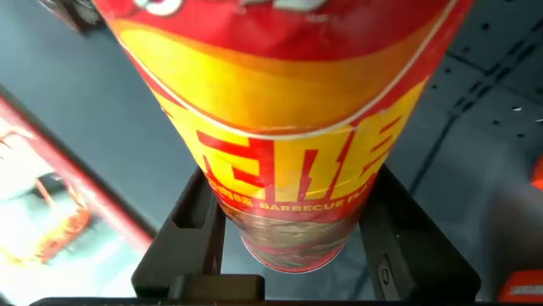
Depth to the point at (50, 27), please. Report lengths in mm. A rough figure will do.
363
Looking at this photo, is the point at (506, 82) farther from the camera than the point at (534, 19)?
yes
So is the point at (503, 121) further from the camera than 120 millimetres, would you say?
yes
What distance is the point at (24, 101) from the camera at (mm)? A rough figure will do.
307
